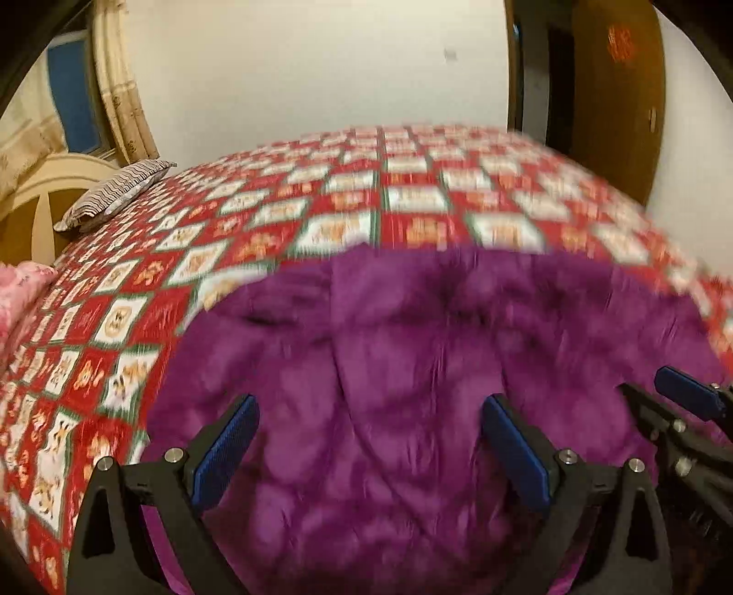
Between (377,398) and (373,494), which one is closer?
(373,494)

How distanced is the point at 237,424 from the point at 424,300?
0.408 feet

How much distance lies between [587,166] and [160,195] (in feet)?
9.30

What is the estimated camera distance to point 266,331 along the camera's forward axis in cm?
18.6

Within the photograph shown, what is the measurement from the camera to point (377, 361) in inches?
5.83

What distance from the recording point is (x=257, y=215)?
0.38 meters

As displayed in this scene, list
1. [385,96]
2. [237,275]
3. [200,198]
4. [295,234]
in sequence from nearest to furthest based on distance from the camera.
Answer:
[237,275] → [295,234] → [200,198] → [385,96]

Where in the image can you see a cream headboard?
(41, 183)

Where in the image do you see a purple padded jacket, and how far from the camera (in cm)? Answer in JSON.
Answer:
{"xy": [412, 366], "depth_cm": 14.7}

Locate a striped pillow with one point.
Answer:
[114, 192]

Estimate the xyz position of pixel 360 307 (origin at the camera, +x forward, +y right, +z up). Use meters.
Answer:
(0.167, -0.005, 0.005)

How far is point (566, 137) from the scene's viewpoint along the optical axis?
234.4cm

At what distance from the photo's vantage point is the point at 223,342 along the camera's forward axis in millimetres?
166

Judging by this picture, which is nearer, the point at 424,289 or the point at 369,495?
the point at 369,495

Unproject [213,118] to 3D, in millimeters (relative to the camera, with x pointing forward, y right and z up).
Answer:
(1365, -1077, 1360)

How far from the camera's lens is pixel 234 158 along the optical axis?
2.753 ft

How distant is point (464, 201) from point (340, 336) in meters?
0.29

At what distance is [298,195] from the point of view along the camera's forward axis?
1.346ft

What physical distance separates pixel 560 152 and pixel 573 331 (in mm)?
3997

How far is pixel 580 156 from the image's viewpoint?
1.63m
